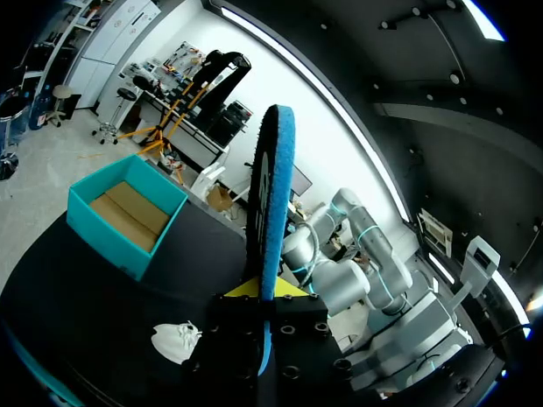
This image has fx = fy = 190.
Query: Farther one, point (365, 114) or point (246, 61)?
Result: Point (365, 114).
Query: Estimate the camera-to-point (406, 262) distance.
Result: About 4.53 m.
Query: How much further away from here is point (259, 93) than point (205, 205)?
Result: About 1.61 m.
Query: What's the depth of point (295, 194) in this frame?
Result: About 3.39 m.
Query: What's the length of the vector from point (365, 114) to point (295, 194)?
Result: About 1.95 m.
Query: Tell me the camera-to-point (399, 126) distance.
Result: About 2.65 m.
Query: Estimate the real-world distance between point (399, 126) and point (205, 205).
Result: About 3.55 m.
